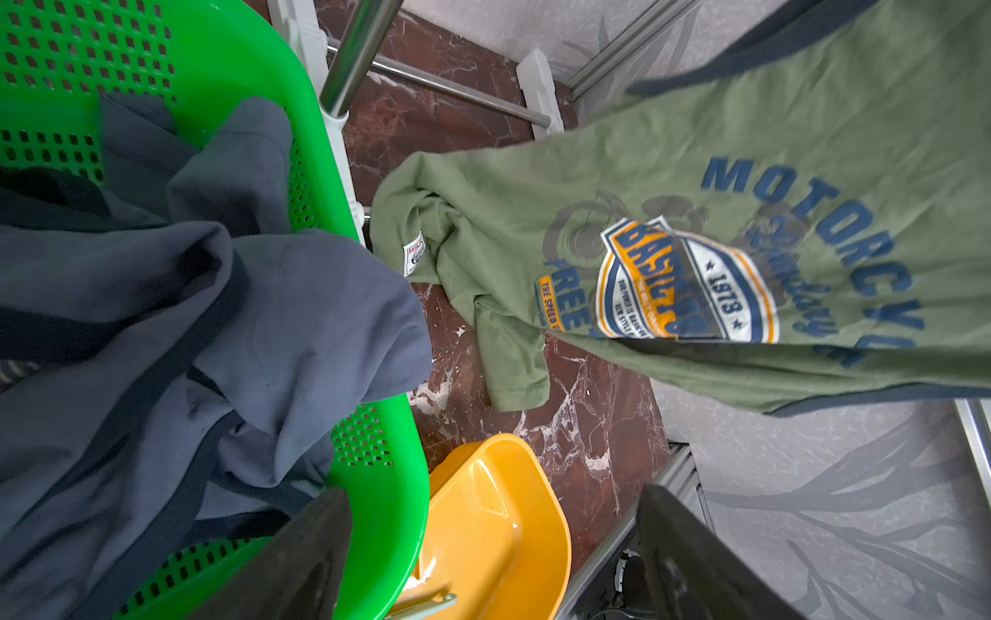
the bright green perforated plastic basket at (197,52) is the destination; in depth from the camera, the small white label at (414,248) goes closer
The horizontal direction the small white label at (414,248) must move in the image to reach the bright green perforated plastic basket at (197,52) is left.
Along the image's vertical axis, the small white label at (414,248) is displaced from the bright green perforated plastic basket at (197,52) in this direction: down.
